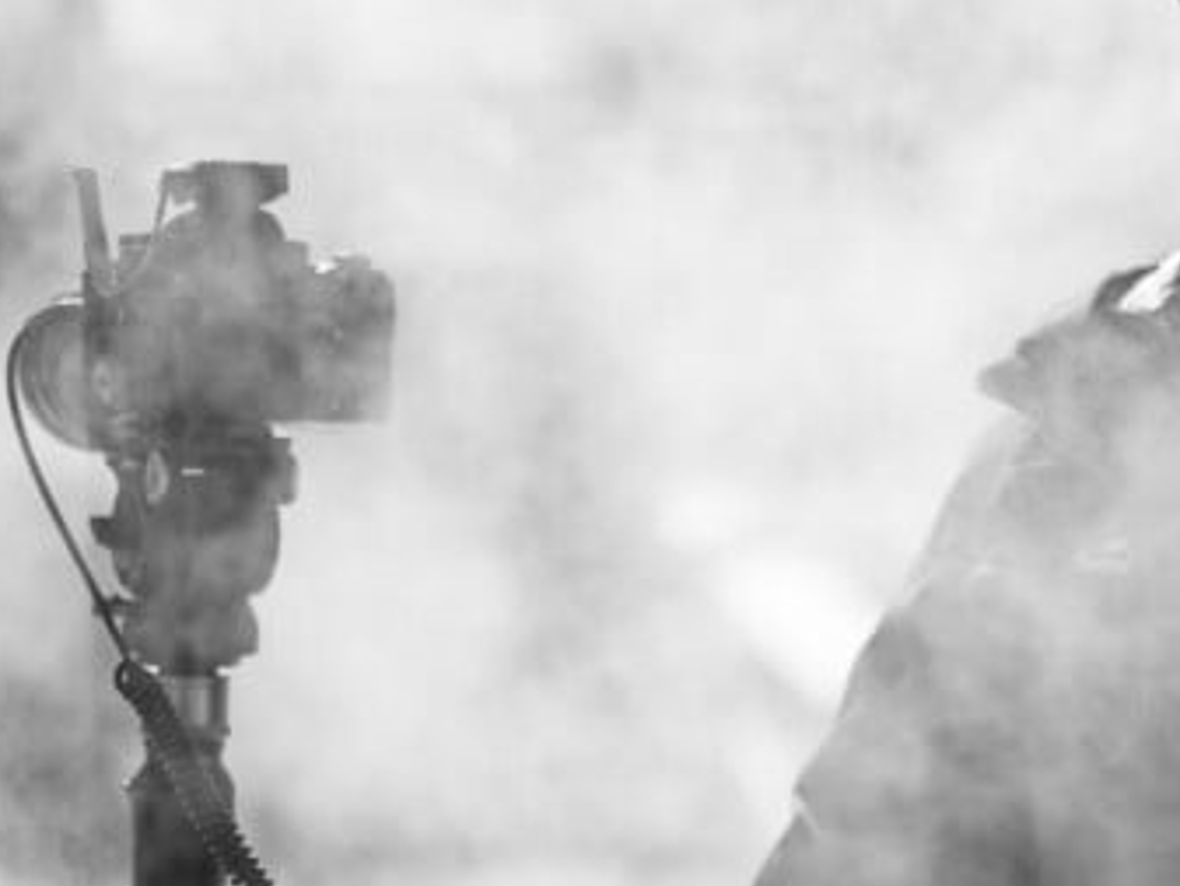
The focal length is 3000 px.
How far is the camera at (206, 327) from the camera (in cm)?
238.9
